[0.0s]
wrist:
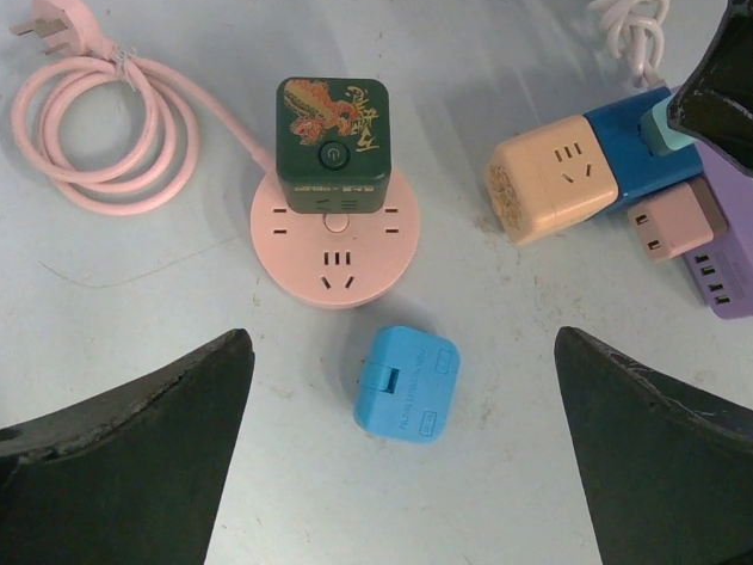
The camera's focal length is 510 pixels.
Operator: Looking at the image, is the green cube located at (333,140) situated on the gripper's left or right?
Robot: Left
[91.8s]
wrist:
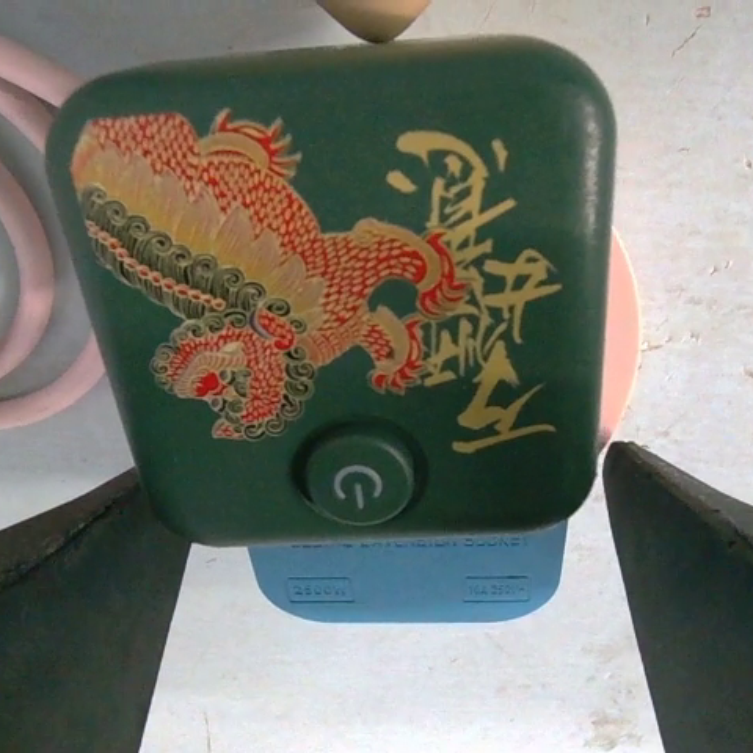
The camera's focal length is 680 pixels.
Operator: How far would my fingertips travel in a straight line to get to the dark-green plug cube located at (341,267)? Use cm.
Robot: 8.7 cm
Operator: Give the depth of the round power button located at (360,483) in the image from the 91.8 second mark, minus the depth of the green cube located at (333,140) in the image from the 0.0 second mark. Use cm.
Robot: -17.4 cm
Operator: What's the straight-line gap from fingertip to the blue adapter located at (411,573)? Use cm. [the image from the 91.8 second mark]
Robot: 2.7 cm
